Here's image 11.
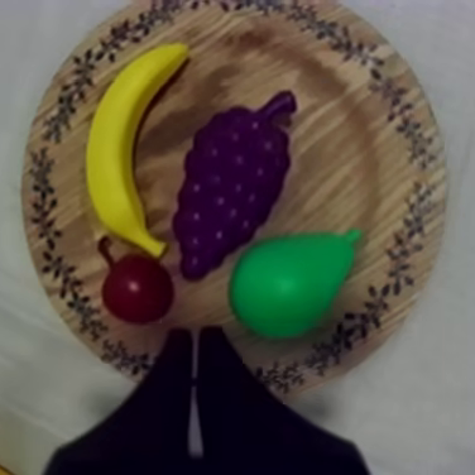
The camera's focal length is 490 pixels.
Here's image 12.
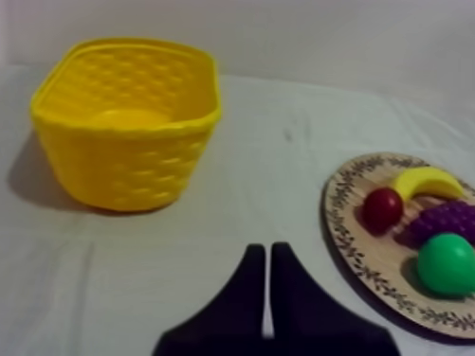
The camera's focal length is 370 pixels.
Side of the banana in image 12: right.
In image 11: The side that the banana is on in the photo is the left.
